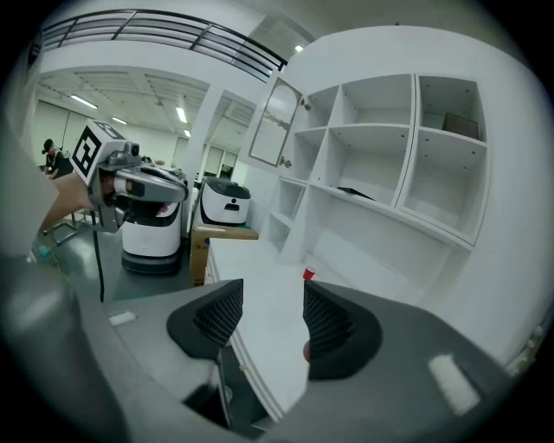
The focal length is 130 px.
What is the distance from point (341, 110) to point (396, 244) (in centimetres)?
77.3

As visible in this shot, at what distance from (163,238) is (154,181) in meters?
1.322

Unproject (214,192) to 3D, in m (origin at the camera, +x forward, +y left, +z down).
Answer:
(1.276, 0.623, -0.262)

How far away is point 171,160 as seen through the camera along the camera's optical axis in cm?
521.0

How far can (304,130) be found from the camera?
741 millimetres

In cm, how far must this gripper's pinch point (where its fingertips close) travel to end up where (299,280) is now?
69.0

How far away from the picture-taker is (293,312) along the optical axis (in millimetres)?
484

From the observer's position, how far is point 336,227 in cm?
76.7

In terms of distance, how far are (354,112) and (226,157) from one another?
21.024ft

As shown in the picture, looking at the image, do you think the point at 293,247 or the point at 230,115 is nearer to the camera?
the point at 293,247

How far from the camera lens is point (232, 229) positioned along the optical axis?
125.5cm

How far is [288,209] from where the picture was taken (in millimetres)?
1020

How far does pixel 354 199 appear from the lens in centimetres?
51.3

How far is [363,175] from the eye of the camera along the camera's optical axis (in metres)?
0.653

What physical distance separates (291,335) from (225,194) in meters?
1.278

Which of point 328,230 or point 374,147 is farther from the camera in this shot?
point 328,230

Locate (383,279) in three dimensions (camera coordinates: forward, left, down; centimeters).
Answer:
(50.7, -53.8, 30.9)

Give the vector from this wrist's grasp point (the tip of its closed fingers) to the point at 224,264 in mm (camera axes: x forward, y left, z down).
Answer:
(532, 253, 189)

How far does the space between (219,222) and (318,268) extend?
3.569 ft

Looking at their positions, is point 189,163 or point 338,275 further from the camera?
point 189,163

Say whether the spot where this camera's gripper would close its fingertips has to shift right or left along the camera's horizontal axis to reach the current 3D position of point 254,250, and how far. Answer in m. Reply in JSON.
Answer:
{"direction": "left", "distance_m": 0.127}

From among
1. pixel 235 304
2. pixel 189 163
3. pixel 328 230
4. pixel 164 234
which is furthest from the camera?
pixel 189 163

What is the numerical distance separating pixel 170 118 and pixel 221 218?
4945 mm

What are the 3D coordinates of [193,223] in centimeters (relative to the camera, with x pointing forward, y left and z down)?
(146.0, 99.2, 7.2)

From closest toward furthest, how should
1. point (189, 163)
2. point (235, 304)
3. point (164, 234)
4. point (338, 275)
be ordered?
1. point (235, 304)
2. point (338, 275)
3. point (164, 234)
4. point (189, 163)

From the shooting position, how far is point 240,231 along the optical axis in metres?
1.277

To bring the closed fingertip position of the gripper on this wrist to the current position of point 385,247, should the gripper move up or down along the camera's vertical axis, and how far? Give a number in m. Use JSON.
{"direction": "down", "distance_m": 0.095}
